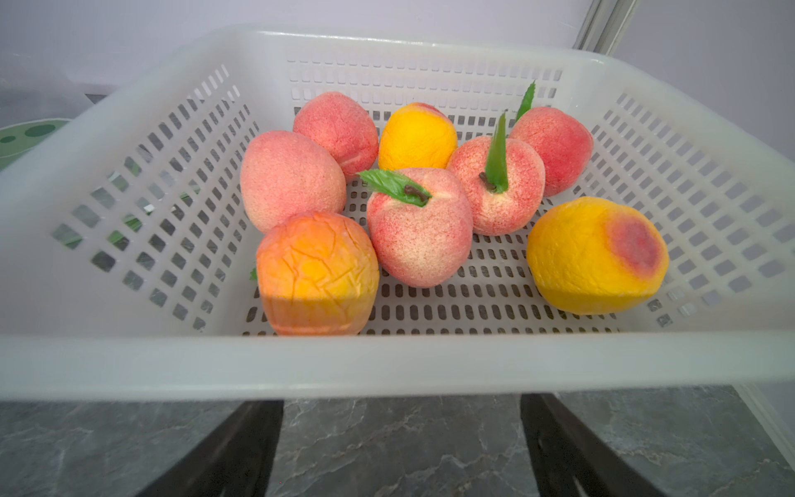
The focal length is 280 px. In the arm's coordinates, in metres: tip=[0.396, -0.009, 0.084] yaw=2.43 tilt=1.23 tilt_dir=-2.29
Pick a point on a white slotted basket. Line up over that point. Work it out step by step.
White slotted basket: at (131, 309)
Going straight down, the gripper lands at: (401, 400)
Error right in the image ≈ -0.116 m
Error up in the image ≈ 0.032 m
Image right, in the arm's axes = (cos(yaw), sin(yaw)) = (cos(2.43), sin(2.43)) = (-0.757, 0.653)
Image up, in the arm's axes = (-sin(yaw), cos(yaw)) = (-0.653, -0.757)
Move = error right × image right + error up × image up = -0.116 × (-0.757, 0.653) + 0.032 × (-0.653, -0.757) = (0.067, -0.100) m
Goal = tip + move = (0.396, -0.009) + (0.067, -0.100) = (0.463, -0.109) m
Distance to move = √(0.067² + (-0.100)²) = 0.120 m
Lined up before the move (within 0.02 m)? 0.120 ≥ 0.02, so no
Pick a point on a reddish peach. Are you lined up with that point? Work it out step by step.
Reddish peach: at (559, 137)
Going straight down, the gripper lands at: (401, 400)
Error right in the image ≈ 0.123 m
Error up in the image ≈ 0.182 m
Image right, in the arm's axes = (cos(yaw), sin(yaw)) = (cos(2.43), sin(2.43)) = (-0.757, 0.653)
Image up, in the arm's axes = (-sin(yaw), cos(yaw)) = (-0.653, -0.757)
Move = error right × image right + error up × image up = 0.123 × (-0.757, 0.653) + 0.182 × (-0.653, -0.757) = (-0.212, -0.057) m
Goal = tip + move = (0.396, -0.009) + (-0.212, -0.057) = (0.184, -0.066) m
Distance to move = √((-0.212)² + (-0.057)²) = 0.220 m
Lined up (within 0.02 m)? 0.220 ≥ 0.02, so no
